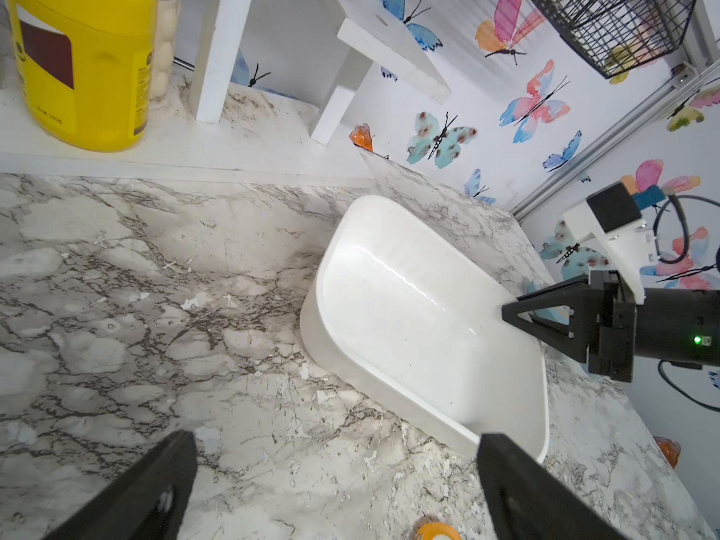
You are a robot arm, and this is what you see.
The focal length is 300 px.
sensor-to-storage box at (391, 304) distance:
325 millimetres
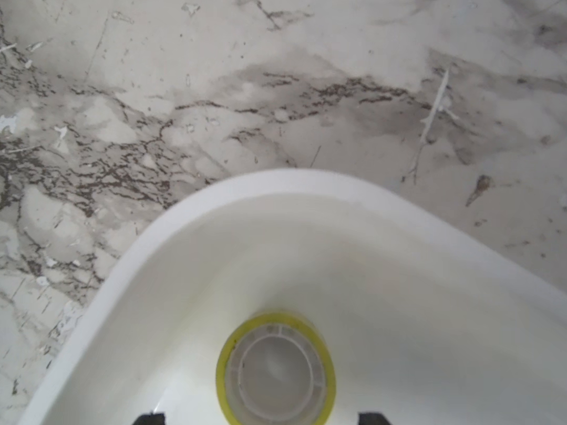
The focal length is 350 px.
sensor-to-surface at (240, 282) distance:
141 millimetres
